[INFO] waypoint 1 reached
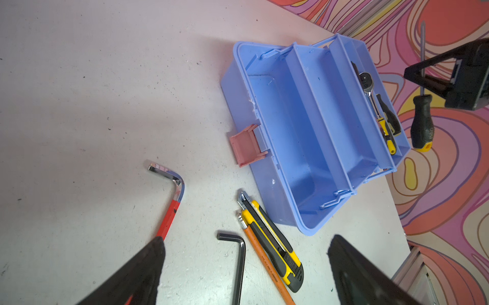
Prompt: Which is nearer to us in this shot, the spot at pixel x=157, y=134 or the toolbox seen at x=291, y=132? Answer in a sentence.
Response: In this photo, of the spot at pixel x=157, y=134 and the toolbox seen at x=291, y=132, the one closer to the camera is the spot at pixel x=157, y=134.

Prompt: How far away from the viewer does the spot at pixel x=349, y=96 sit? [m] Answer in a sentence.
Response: In this image, the depth of the spot at pixel x=349, y=96 is roughly 0.300 metres.

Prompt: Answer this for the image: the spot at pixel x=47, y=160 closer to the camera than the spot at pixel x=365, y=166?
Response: Yes.

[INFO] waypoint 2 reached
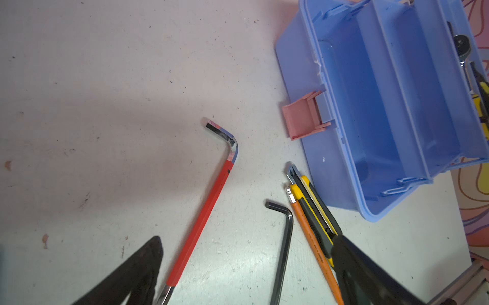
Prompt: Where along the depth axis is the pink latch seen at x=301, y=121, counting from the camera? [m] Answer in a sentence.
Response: The pink latch seen at x=301, y=121 lies at roughly 0.237 metres from the camera.

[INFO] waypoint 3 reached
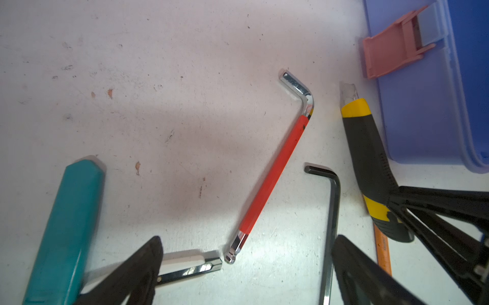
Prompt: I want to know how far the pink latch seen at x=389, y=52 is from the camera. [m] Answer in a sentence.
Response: The distance between the lens and the pink latch seen at x=389, y=52 is 0.196 metres.

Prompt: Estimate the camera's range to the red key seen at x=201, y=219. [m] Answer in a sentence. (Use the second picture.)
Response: The camera sees the red key seen at x=201, y=219 at a depth of 0.181 metres.

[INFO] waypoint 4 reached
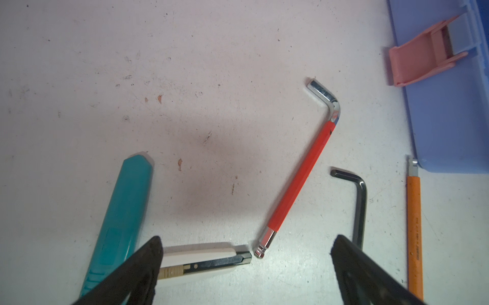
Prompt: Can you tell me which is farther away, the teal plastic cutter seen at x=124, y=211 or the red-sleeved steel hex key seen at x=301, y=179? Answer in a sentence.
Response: For the teal plastic cutter seen at x=124, y=211 versus the red-sleeved steel hex key seen at x=301, y=179, the deeper object is the red-sleeved steel hex key.

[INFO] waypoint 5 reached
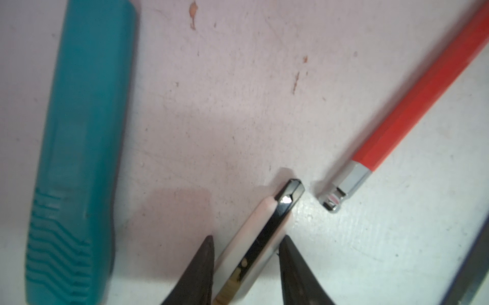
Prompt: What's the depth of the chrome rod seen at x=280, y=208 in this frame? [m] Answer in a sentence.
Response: Along the camera's viewing axis, the chrome rod seen at x=280, y=208 is 0.091 metres out.

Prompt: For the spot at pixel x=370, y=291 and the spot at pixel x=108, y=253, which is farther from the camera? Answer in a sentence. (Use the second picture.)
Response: When the spot at pixel x=370, y=291 and the spot at pixel x=108, y=253 are compared by camera distance, the farther is the spot at pixel x=108, y=253.

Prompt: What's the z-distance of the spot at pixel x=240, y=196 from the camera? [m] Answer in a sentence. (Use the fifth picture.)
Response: The spot at pixel x=240, y=196 appears at a camera distance of 0.094 metres.

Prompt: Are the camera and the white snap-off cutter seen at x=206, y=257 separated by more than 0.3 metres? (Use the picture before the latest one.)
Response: No.

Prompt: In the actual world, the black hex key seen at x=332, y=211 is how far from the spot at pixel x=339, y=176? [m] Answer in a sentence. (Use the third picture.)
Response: The actual distance between the black hex key seen at x=332, y=211 and the spot at pixel x=339, y=176 is close to 0.039 metres.

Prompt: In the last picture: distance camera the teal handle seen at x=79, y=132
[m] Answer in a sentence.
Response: Looking through the camera, the teal handle seen at x=79, y=132 is about 0.072 metres away.

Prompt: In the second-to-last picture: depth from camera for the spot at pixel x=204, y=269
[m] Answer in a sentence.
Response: The distance from the camera to the spot at pixel x=204, y=269 comes out to 0.152 metres.

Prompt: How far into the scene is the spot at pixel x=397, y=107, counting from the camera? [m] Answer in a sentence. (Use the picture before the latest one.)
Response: The z-distance from the camera to the spot at pixel x=397, y=107 is 0.224 metres.

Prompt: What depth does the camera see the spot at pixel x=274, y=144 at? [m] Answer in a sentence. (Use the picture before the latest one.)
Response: In camera coordinates, the spot at pixel x=274, y=144 has a depth of 0.185 metres.

